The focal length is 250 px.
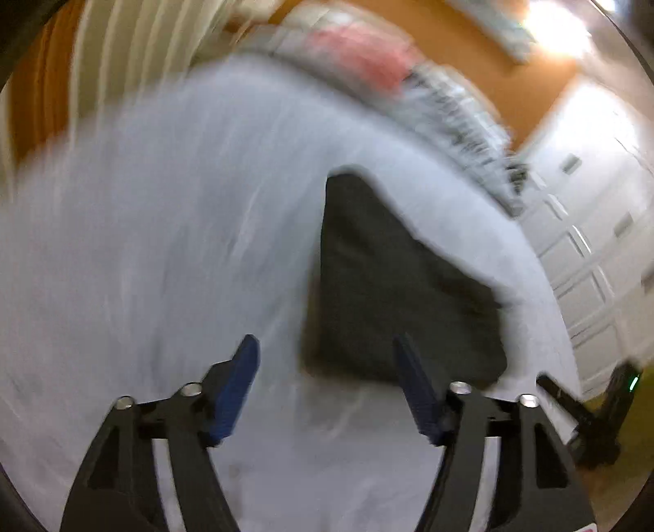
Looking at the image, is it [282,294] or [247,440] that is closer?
[247,440]

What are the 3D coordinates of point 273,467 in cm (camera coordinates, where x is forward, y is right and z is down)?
(14.9, -4.2, 14.6)

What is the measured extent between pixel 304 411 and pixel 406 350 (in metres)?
0.13

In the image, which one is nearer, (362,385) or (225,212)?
(362,385)

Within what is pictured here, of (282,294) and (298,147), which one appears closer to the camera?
(282,294)

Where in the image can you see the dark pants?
[392, 295]

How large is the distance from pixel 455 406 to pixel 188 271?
0.23 meters

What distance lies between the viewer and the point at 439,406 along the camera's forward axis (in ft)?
0.24

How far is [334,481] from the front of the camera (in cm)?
16.0

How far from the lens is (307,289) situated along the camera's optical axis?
274 millimetres

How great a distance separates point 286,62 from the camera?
2.484ft

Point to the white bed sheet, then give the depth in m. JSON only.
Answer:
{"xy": [163, 246], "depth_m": 0.212}

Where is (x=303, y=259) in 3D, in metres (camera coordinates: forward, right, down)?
(0.300, -0.029, -0.018)

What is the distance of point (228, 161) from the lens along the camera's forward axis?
347 mm

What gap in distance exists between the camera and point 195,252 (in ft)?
0.75

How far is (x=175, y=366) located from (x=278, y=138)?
48.6 cm

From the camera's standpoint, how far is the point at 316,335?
244 millimetres

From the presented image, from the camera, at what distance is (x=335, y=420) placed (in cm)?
19.8

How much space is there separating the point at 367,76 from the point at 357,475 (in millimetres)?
1323
